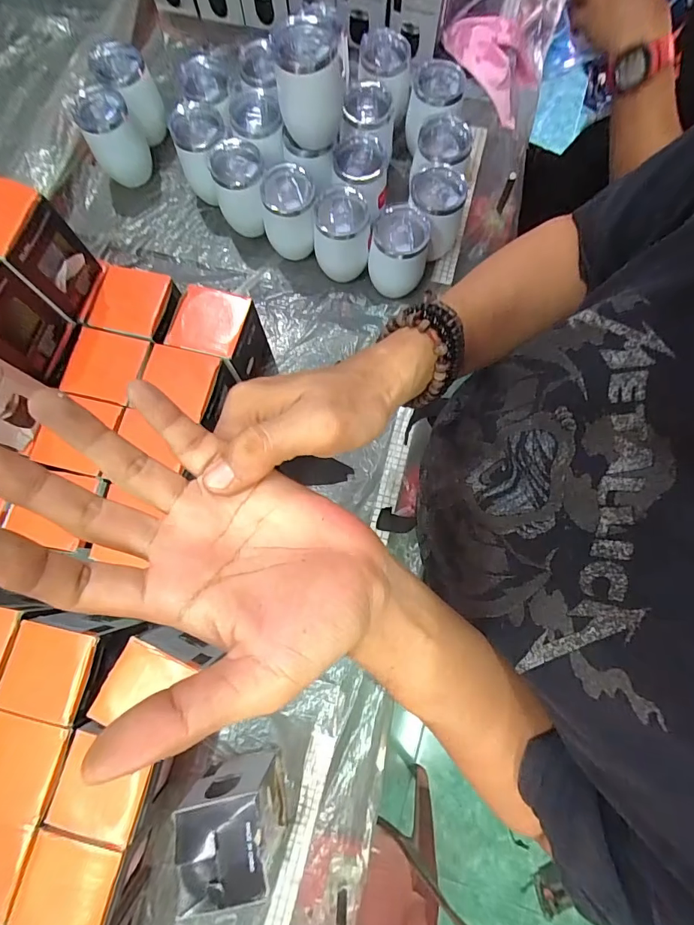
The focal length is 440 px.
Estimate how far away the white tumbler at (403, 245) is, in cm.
65.1
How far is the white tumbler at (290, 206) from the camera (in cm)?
66.4
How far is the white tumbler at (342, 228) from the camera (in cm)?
65.7
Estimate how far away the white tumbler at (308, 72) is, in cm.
57.5
